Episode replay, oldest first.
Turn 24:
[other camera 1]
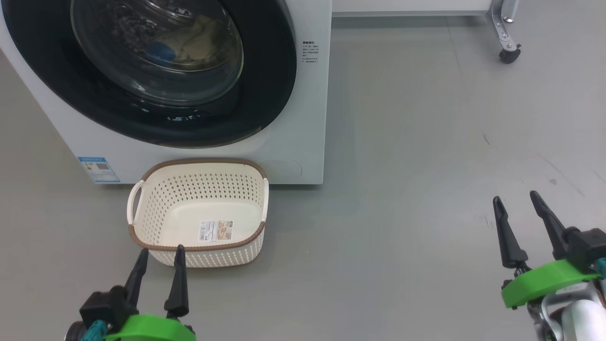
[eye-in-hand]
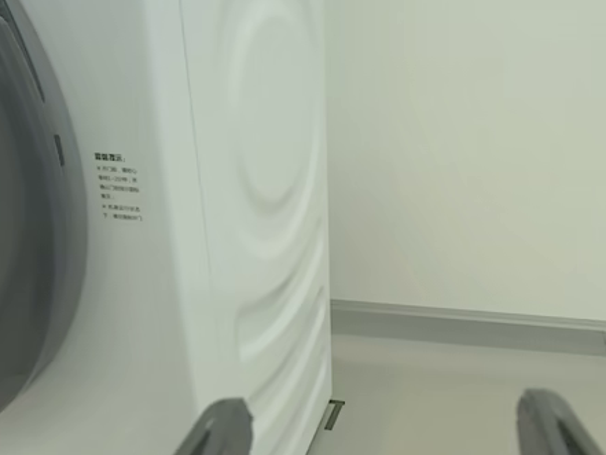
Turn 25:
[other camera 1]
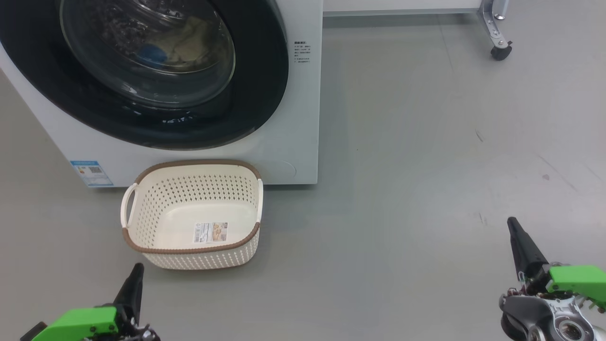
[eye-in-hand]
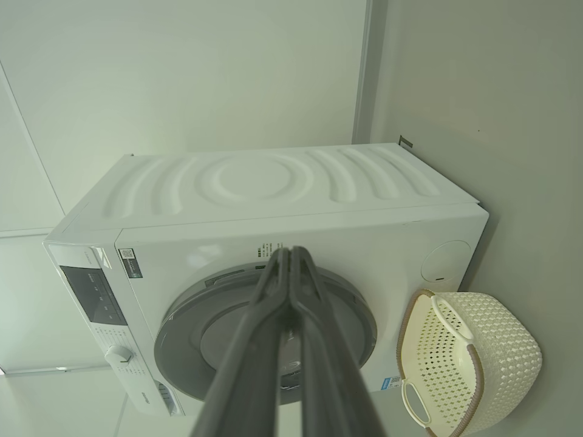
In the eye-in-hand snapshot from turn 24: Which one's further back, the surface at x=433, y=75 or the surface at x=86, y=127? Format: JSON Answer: {"result": "surface at x=433, y=75"}
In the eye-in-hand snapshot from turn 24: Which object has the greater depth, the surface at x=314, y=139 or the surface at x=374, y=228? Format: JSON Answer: {"result": "surface at x=374, y=228"}
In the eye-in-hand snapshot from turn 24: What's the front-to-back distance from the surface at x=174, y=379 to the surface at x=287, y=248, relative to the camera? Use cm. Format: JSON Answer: {"result_cm": 19.4}
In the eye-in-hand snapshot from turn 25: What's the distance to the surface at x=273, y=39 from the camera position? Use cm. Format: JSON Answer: {"result_cm": 70.9}
